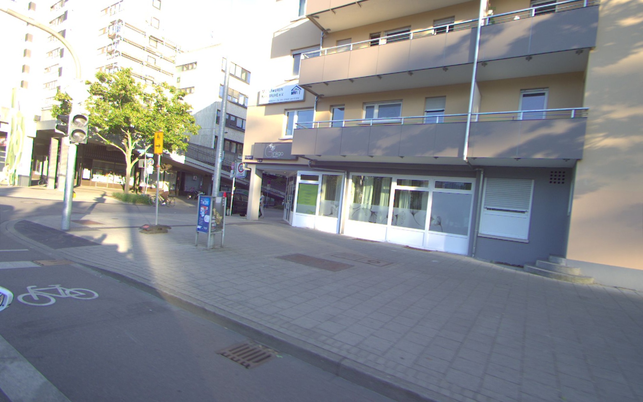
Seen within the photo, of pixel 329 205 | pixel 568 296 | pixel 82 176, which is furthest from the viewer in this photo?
pixel 82 176

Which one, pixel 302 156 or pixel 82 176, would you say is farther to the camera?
pixel 82 176

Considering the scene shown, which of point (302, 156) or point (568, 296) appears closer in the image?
point (568, 296)

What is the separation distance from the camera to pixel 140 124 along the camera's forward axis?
24343mm

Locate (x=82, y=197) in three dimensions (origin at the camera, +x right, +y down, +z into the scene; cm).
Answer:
(-1745, -90, 2396)

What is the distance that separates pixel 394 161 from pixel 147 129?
2022 centimetres

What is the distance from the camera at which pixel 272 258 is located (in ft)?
25.0

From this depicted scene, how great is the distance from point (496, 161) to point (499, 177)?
2.95ft

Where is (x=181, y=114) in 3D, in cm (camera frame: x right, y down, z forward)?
(-1296, -839, 3013)

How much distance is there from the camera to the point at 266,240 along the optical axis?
1063cm

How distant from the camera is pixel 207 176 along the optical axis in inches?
1561

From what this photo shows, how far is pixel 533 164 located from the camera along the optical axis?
32.2 ft

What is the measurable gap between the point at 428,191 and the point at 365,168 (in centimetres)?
278

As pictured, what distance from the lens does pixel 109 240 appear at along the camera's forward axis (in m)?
8.34

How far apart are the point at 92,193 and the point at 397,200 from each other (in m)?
27.1

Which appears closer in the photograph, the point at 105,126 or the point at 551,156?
the point at 551,156

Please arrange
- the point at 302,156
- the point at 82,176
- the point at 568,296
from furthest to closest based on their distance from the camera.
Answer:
the point at 82,176 > the point at 302,156 > the point at 568,296

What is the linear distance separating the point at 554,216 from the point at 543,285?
3.48 meters

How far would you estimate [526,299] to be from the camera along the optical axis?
20.4 feet

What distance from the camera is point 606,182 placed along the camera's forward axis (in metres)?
8.22

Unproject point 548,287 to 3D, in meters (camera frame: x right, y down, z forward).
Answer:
(4.96, 1.65, 7.28)

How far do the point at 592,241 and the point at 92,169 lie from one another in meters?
50.5

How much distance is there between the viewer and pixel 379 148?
37.5 ft
